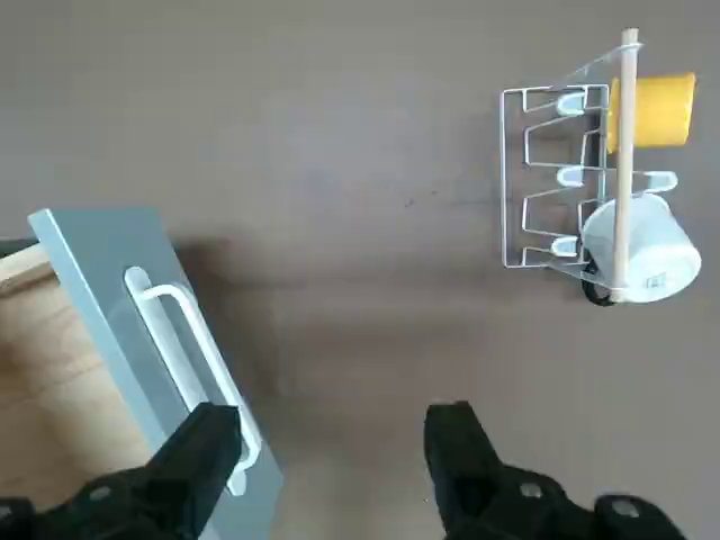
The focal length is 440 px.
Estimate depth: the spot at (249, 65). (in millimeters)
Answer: 545 millimeters
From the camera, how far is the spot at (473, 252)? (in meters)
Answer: 0.586 meters
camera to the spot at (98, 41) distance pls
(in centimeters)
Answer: 54.0 centimeters
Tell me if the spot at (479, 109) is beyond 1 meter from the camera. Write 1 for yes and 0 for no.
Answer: 0
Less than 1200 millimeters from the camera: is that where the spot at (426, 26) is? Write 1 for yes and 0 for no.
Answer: 1
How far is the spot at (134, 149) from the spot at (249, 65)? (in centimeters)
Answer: 18.5 centimeters
